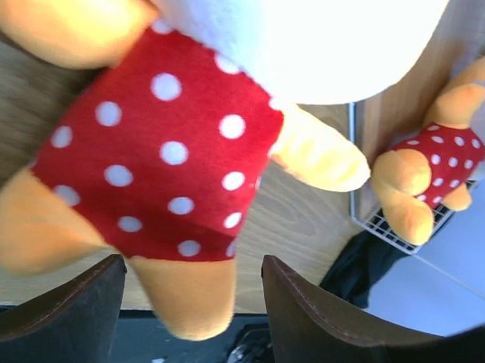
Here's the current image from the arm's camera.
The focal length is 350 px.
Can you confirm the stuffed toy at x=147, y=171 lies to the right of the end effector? Nope.
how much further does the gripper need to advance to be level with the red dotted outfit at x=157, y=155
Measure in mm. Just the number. 6
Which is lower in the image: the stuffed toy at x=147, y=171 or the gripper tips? The gripper tips.
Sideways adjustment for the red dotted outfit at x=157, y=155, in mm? 9 left
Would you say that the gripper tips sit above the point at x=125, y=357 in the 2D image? Yep.
